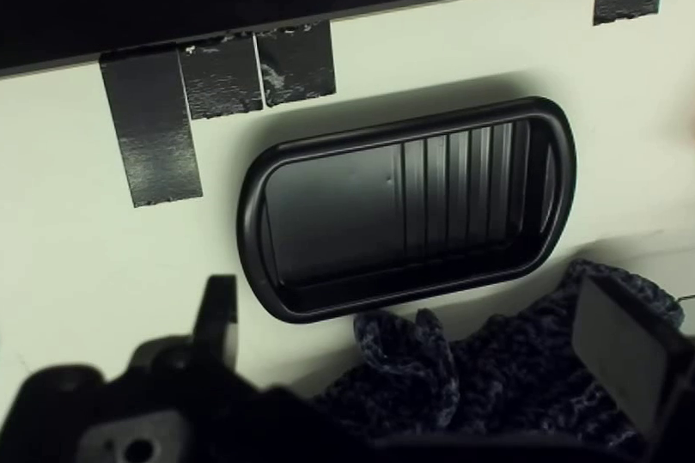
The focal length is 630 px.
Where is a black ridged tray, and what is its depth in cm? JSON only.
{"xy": [331, 206], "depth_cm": 47.6}
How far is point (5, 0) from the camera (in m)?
1.010
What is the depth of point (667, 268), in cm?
57.4
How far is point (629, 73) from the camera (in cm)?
47.1
